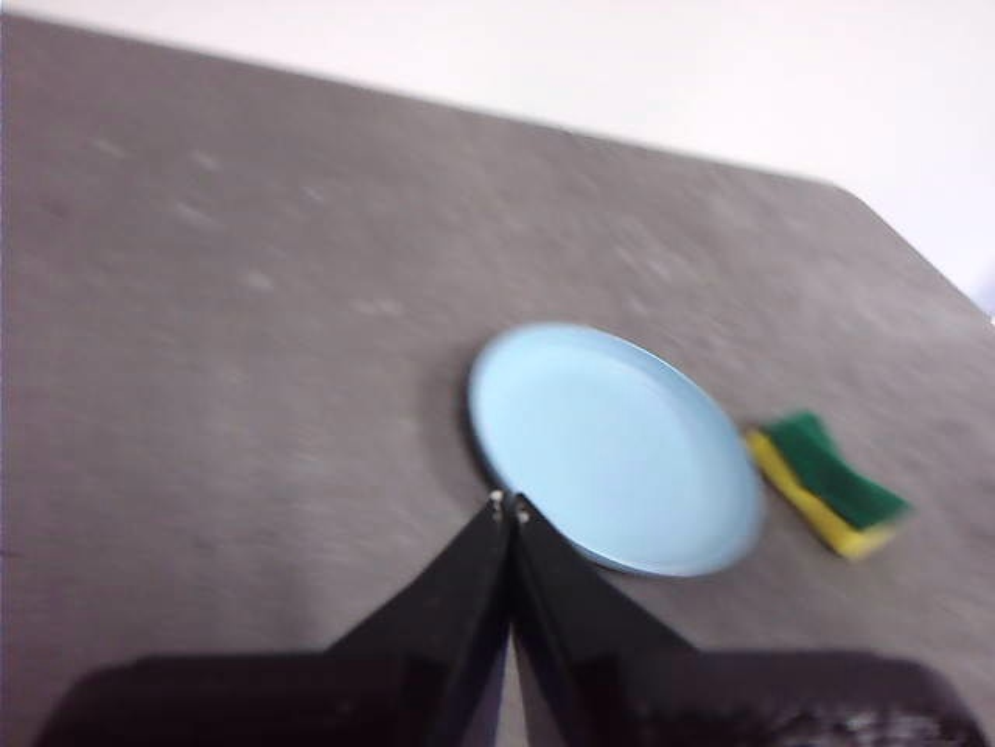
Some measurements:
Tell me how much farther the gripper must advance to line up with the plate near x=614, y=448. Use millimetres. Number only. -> 316
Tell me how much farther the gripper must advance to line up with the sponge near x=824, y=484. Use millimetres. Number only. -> 330
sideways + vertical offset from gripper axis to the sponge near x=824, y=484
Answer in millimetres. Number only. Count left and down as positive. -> (-218, 173)
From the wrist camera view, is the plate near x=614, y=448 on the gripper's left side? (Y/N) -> N
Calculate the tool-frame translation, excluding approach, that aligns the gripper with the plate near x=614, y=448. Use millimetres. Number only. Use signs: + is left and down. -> (-69, 139)
